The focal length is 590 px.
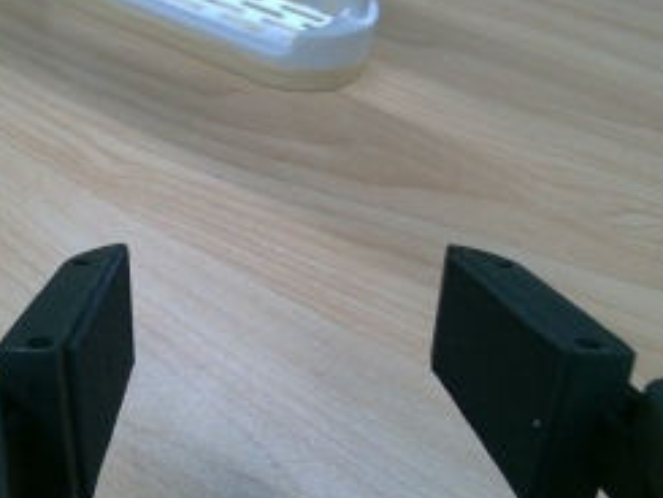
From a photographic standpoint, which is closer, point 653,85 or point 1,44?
point 1,44

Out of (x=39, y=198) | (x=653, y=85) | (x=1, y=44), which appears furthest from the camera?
(x=653, y=85)

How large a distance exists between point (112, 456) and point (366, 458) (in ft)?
0.196

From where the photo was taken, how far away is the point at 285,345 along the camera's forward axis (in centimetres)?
15.9

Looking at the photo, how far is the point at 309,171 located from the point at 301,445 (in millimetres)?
103

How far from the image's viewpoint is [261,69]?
0.242 metres

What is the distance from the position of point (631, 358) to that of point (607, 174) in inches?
7.42

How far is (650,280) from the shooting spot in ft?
0.680

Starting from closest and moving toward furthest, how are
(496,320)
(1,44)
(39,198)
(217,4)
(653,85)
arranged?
1. (496,320)
2. (39,198)
3. (1,44)
4. (217,4)
5. (653,85)

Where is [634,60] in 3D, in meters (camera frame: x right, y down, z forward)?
(0.149, -0.094, 0.324)

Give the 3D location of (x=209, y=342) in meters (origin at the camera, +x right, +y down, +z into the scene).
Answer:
(-0.033, 0.025, 0.154)

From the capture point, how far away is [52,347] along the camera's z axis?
0.065 m

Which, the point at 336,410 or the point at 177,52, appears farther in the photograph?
the point at 177,52

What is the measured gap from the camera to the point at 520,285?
93mm

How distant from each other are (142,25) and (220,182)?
106 mm

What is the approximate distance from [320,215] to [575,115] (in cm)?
14.0

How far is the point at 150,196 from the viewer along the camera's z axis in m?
0.187

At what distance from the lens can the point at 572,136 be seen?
0.855 feet

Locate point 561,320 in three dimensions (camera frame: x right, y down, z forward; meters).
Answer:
(0.030, 0.010, 0.083)

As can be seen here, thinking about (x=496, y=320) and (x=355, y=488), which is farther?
(x=355, y=488)

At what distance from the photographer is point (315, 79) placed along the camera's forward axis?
0.244 metres

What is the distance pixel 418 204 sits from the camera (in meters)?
0.211

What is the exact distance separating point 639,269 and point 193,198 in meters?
0.148
